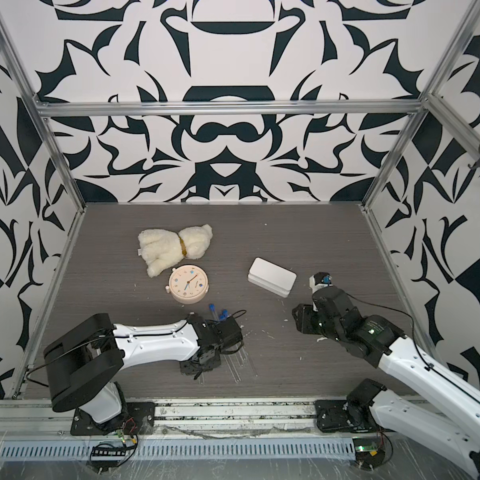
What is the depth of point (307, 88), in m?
0.919
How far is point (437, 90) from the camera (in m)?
0.892
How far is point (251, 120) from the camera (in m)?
1.002
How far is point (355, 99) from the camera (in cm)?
94.4
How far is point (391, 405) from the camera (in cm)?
61.8
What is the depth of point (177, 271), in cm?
99.7
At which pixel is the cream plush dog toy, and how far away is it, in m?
(160, 249), 0.965 m
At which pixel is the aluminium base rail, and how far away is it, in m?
(1, 419), 0.768 m
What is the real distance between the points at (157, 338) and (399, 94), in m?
0.994
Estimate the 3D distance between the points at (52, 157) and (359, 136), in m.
1.074
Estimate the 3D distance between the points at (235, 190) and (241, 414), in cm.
78.2
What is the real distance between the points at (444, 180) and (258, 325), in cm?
68.4
